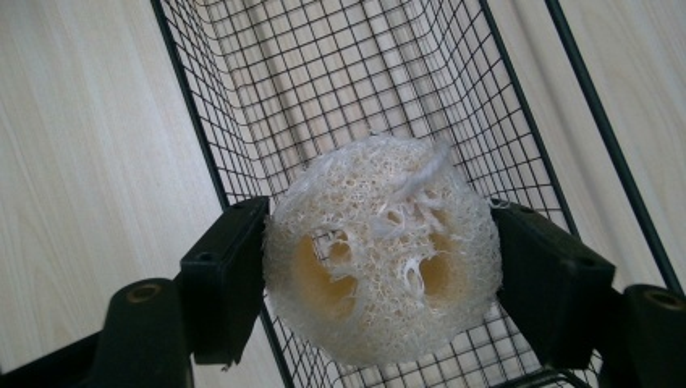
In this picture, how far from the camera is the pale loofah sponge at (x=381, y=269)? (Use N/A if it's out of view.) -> 7.5 centimeters.
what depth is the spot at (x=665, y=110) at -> 23.1 centimeters.
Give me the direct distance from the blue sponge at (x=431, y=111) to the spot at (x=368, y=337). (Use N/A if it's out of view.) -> N/A
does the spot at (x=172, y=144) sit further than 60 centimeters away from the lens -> No.
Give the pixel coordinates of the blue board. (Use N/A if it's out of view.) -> N/A
